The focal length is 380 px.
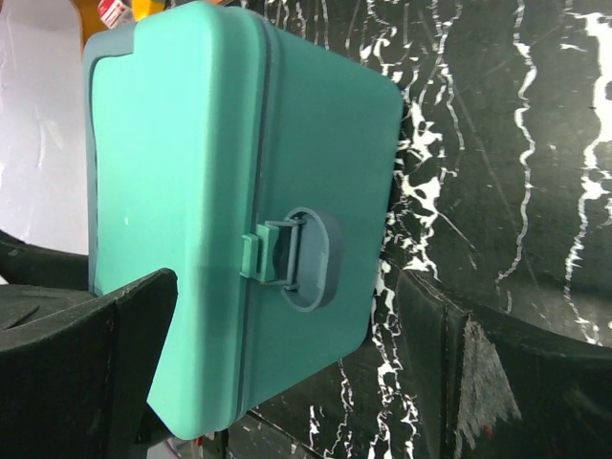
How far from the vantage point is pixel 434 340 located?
4.25 inches

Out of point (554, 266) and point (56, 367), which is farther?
point (554, 266)

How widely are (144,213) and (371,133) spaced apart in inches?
5.46

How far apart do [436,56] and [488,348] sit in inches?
8.36

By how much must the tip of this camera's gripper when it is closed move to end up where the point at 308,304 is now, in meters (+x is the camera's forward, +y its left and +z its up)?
(0.030, -0.009, -0.017)

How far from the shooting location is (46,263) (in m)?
0.292

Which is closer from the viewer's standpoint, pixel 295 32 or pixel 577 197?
pixel 577 197

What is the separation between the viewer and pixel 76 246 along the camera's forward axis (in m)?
0.660

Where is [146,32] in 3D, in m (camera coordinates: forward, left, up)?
(0.175, 0.075, 0.094)

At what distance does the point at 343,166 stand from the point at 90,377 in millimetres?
167

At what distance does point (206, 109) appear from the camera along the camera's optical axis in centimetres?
15.5

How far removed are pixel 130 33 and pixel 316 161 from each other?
11.3 cm

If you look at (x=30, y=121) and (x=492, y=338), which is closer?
(x=492, y=338)

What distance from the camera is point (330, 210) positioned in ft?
0.715

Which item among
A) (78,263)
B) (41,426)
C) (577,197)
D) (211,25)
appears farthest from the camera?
(78,263)

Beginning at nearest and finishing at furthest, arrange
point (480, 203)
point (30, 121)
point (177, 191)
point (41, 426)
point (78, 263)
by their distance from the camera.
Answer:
point (41, 426) → point (177, 191) → point (480, 203) → point (78, 263) → point (30, 121)

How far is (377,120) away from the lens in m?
0.232

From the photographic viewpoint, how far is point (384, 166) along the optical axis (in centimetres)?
25.1

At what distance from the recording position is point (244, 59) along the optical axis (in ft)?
0.511

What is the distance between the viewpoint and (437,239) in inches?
9.70

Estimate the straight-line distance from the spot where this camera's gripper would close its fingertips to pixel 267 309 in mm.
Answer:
56

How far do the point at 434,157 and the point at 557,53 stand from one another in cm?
8.2

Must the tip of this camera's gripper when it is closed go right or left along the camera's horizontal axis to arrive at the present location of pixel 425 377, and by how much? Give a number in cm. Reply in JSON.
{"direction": "right", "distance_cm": 4.5}

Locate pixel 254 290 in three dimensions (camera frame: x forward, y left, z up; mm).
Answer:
(189, 26, -29)

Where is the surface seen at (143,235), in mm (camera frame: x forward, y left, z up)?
(196, 85, -1)

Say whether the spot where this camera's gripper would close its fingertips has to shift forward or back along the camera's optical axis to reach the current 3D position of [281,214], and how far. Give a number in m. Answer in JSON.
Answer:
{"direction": "forward", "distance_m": 0.040}

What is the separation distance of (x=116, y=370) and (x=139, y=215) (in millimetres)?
117
